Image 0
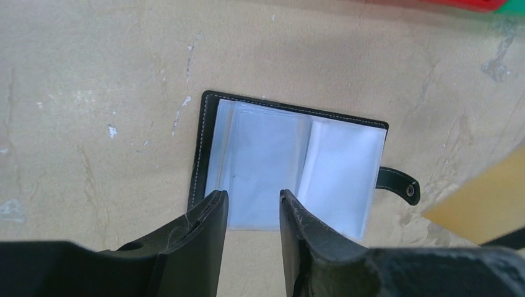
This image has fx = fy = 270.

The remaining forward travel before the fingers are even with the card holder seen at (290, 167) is 2.1 inches.
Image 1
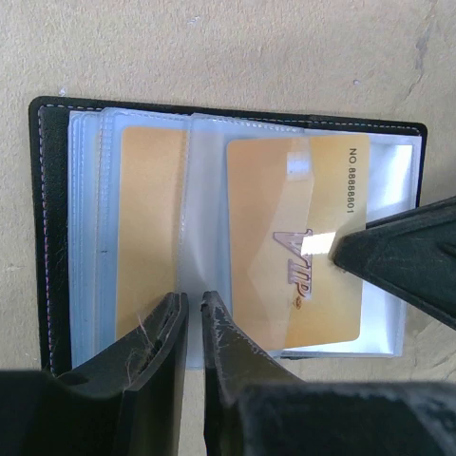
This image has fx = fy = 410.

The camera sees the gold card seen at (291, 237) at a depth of 6.2 inches.
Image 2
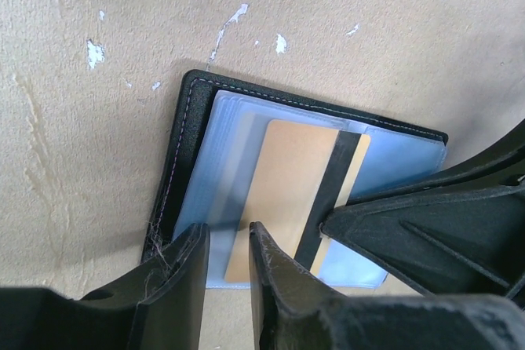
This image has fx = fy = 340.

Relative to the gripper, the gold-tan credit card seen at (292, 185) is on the right.
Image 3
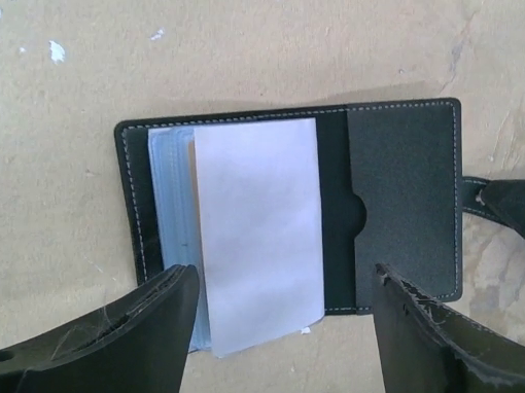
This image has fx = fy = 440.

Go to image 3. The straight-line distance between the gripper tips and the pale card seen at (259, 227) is 1.6 inches.
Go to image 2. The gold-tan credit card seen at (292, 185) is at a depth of 6.2 inches.
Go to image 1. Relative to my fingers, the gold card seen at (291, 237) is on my right.
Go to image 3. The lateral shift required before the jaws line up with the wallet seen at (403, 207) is 2.2 inches right.
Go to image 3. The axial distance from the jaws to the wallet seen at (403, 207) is 2.4 inches.
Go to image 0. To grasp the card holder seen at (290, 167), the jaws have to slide right.
